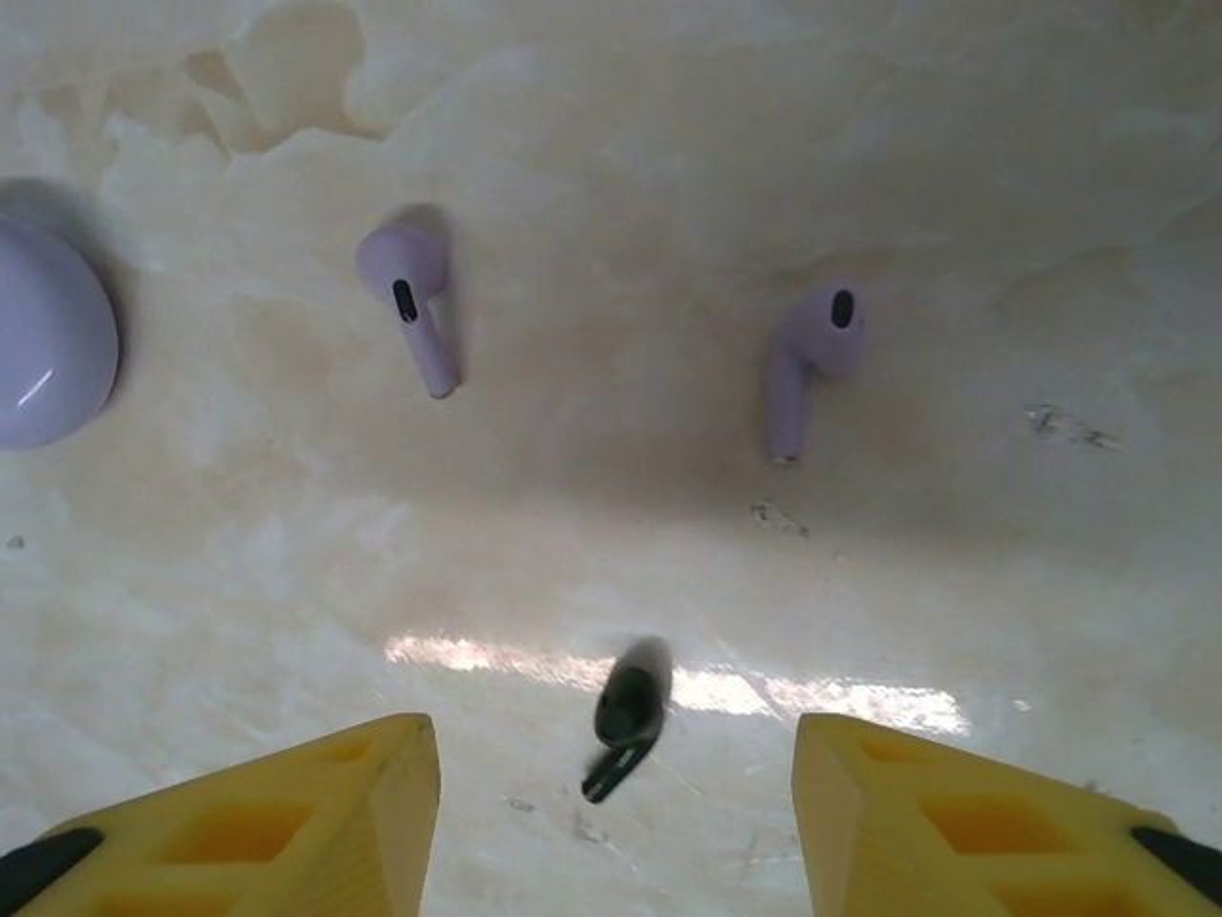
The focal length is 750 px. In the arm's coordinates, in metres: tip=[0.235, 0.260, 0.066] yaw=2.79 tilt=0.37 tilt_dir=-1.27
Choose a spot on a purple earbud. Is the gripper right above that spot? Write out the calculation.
Purple earbud: at (417, 291)
Going straight down, the gripper lands at: (680, 599)
Error right in the image ~ -0.047 m
Error up in the image ~ 0.059 m
Image right, in the arm's axes = (cos(yaw), sin(yaw)) = (cos(2.79), sin(2.79)) = (-0.939, 0.344)
Image up, in the arm's axes = (-sin(yaw), cos(yaw)) = (-0.344, -0.939)
Move = error right * image right + error up * image up = -0.047 * (-0.939, 0.344) + 0.059 * (-0.344, -0.939) = (0.024, -0.072) m
New position = tip + move = (0.235, 0.260) + (0.024, -0.072) = (0.259, 0.188) m
Length of the move = sqrt(0.024**2 + (-0.072)**2) = 0.076 m
Lined up (within 0.02 m)? 0.076 >= 0.02, so no
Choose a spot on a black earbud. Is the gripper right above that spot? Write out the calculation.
Black earbud: at (629, 705)
Going straight down, the gripper lands at: (680, 599)
Error right in the image ~ -0.008 m
Error up in the image ~ -0.019 m
Image right, in the arm's axes = (cos(yaw), sin(yaw)) = (cos(2.79), sin(2.79)) = (-0.939, 0.344)
Image up, in the arm's axes = (-sin(yaw), cos(yaw)) = (-0.344, -0.939)
Move = error right * image right + error up * image up = -0.008 * (-0.939, 0.344) + (-0.019) * (-0.344, -0.939) = (0.014, 0.015) m
New position = tip + move = (0.235, 0.260) + (0.014, 0.015) = (0.249, 0.275) m
Length of the move = sqrt(0.014**2 + 0.015**2) = 0.021 m
Lined up (within 0.02 m)? 0.021 >= 0.02, so no
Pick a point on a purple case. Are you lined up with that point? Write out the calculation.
Purple case: at (48, 335)
Going straight down, the gripper lands at: (680, 599)
Error right in the image ~ -0.125 m
Error up in the image ~ 0.052 m
Image right, in the arm's axes = (cos(yaw), sin(yaw)) = (cos(2.79), sin(2.79)) = (-0.939, 0.344)
Image up, in the arm's axes = (-sin(yaw), cos(yaw)) = (-0.344, -0.939)
Move = error right * image right + error up * image up = -0.125 * (-0.939, 0.344) + 0.052 * (-0.344, -0.939) = (0.099, -0.092) m
New position = tip + move = (0.235, 0.260) + (0.099, -0.092) = (0.334, 0.168) m
Length of the move = sqrt(0.099**2 + (-0.092)**2) = 0.135 m
Lined up (within 0.02 m)? 0.135 >= 0.02, so no
